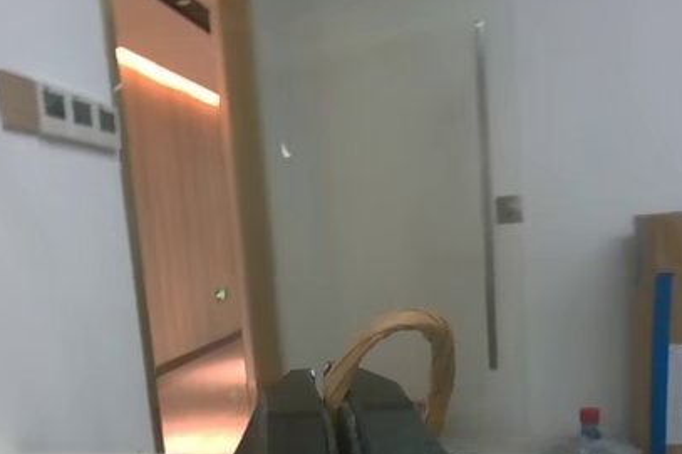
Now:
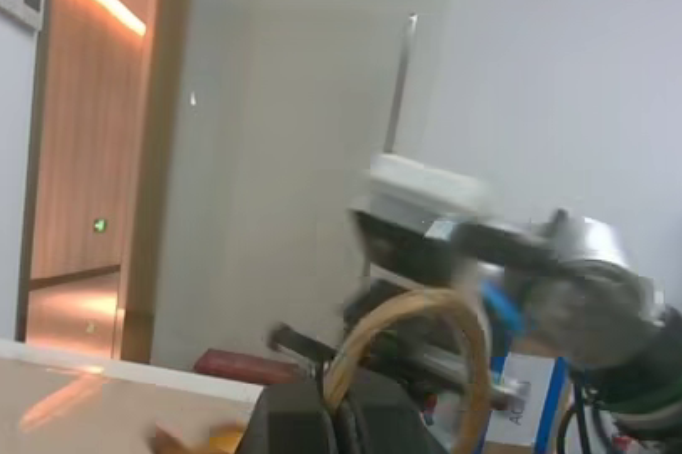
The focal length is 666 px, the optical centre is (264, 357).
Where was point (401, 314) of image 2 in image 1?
moved
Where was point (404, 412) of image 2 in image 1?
on the gripper
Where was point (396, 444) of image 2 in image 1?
on the gripper
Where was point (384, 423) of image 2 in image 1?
on the gripper
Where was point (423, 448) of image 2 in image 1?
on the gripper
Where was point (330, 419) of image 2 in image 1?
on the gripper
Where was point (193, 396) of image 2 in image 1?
out of view
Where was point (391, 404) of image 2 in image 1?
on the gripper
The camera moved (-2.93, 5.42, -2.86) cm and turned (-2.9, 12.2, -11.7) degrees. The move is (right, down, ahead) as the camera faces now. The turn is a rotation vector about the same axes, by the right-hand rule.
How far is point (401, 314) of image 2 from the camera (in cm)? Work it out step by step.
In image 1: it moved, so can't triangulate
Estimated depth: about 8.8 cm
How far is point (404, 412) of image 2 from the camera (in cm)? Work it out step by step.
In image 1: it moves with the camera, so can't triangulate
Estimated depth: about 7.6 cm
